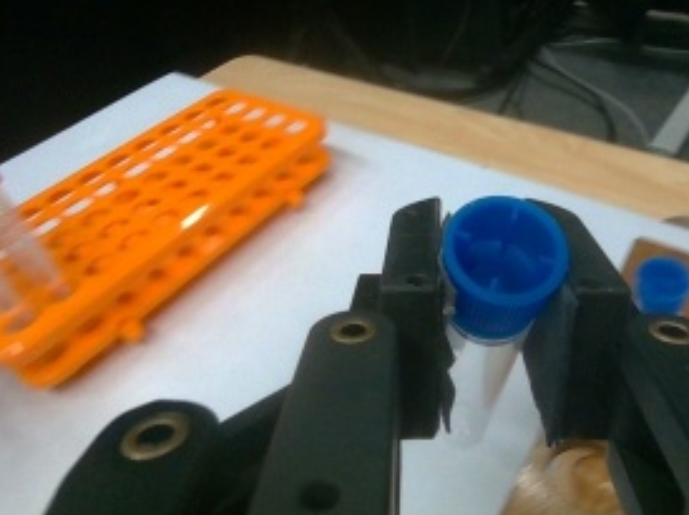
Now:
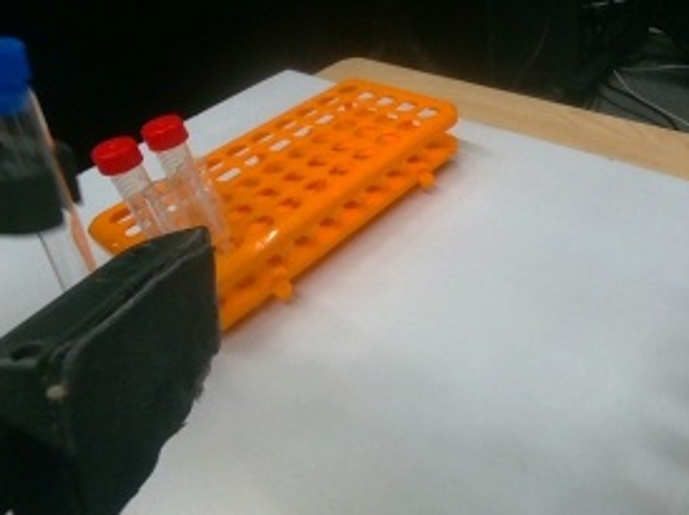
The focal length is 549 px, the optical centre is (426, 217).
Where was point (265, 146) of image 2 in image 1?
[120, 172]
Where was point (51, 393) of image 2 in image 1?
out of view
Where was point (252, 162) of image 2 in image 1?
[107, 189]
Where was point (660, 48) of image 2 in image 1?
[586, 22]
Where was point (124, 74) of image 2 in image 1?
[10, 72]
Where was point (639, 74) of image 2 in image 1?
[566, 48]
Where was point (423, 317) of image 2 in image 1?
[278, 350]
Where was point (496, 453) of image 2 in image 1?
hidden
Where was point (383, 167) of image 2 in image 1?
[245, 189]
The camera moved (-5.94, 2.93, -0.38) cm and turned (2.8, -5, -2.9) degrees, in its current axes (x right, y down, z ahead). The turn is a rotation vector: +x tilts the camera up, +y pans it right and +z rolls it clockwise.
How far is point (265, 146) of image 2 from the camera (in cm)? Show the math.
In image 1: (120, 172)
Lens distortion: small
With the camera's turn undone = (120, 172) rotated by (-2.8, 5, 2.9) degrees = (183, 187)
Shift in x = 183 - 265 = -82 px
Pixels from centre = 183 - 426 = -243 px
Depth = (focal length × move right - pixels from centre × move ahead) / shift = (549 × (-5.94) - (-243) × (-0.38)) / (-82) = (-3261.06 - 92.34) / (-82) = -3353.4 / (-82) = 40.9 cm
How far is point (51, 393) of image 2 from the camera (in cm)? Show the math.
In image 1: out of view, so can't triangulate
Depth ≈ 5.4 cm
